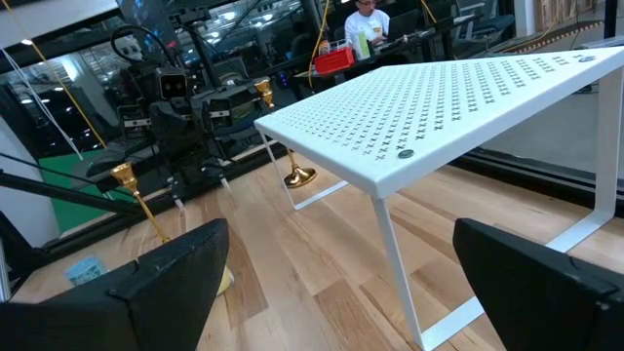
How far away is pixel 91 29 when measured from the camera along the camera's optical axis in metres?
3.056

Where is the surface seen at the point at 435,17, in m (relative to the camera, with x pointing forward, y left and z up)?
(2.859, -1.087, 1.464)

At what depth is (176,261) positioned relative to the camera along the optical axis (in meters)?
0.074

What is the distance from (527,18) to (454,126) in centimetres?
376.0

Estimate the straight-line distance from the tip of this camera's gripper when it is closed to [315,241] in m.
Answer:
0.311

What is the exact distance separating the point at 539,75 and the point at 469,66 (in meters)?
0.103

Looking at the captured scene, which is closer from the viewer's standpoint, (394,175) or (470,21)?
(394,175)

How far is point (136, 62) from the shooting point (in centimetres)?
55.8

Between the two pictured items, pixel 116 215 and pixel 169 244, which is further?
pixel 116 215

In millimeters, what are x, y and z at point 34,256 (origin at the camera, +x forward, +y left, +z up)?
(638, 577, -163)

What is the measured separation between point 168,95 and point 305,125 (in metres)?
0.335

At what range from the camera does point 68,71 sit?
299.3 cm

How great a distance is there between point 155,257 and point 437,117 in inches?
8.20

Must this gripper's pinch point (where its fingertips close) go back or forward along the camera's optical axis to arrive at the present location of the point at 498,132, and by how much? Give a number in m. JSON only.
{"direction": "forward", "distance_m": 0.090}

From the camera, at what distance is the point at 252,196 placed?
0.614 m

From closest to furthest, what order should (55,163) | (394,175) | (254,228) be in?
(394,175)
(254,228)
(55,163)

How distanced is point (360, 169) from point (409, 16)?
10.014 ft

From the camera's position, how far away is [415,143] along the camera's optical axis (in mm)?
198

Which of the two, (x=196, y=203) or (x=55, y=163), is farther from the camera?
(x=55, y=163)

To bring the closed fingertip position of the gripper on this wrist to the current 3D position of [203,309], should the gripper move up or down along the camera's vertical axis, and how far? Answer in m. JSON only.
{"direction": "down", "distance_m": 0.018}

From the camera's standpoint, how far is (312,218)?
46.6 centimetres

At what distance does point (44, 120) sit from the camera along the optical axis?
2969mm

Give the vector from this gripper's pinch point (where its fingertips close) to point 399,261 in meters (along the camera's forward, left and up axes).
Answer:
(0.093, -0.043, -0.036)

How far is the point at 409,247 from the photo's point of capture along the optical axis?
1.143 feet

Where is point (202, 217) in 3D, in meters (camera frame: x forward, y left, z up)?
(0.599, 0.217, -0.077)

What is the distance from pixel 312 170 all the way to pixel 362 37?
2.216 m

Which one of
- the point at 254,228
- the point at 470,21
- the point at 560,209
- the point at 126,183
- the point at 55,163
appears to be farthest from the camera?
the point at 470,21
